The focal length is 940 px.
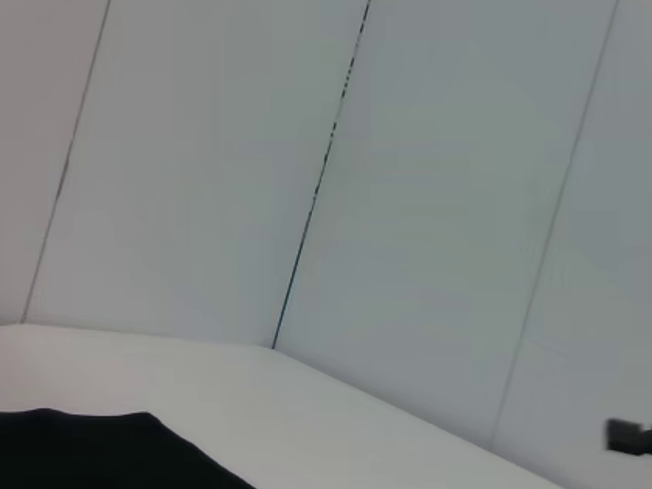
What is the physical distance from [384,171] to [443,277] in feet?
0.569

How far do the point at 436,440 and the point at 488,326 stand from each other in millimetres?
148

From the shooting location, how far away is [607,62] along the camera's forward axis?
1.074 meters

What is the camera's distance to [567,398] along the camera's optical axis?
1.051m

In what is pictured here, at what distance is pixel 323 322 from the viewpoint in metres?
1.289

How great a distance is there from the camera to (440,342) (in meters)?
1.169

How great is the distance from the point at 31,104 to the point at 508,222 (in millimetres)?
558

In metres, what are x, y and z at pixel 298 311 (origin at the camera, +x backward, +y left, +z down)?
(-1.319, 0.038, 0.093)

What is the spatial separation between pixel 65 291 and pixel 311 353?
349 millimetres

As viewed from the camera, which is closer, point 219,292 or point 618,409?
point 618,409

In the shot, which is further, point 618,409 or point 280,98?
point 280,98

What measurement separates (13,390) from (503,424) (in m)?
0.549

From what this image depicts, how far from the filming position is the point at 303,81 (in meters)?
1.268

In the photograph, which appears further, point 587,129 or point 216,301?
point 216,301

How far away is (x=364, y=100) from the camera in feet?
4.245

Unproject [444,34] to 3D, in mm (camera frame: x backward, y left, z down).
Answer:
(-1224, -155, -274)

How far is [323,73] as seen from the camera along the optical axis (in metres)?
1.289

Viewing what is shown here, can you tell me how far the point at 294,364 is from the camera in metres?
1.272

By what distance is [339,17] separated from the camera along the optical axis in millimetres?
1284

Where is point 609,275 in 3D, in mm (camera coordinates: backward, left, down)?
(-1038, -313, 34)

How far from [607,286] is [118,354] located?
548 millimetres
